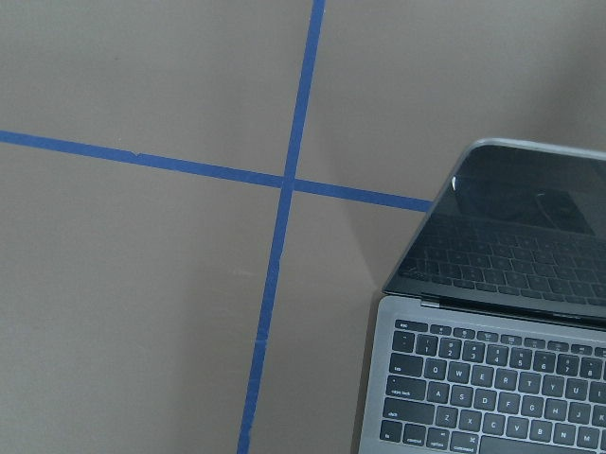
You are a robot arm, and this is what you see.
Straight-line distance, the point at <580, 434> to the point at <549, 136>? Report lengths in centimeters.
Looks like 24.6 cm.
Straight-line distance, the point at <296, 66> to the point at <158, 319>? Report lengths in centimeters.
Looks like 24.7 cm.
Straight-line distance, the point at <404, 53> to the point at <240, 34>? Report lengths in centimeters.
Looks like 13.9 cm.
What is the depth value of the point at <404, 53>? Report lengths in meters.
Around 0.368 m.
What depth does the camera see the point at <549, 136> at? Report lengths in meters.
It's about 0.364 m away.
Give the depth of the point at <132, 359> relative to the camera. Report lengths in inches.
Roughly 15.0 in.
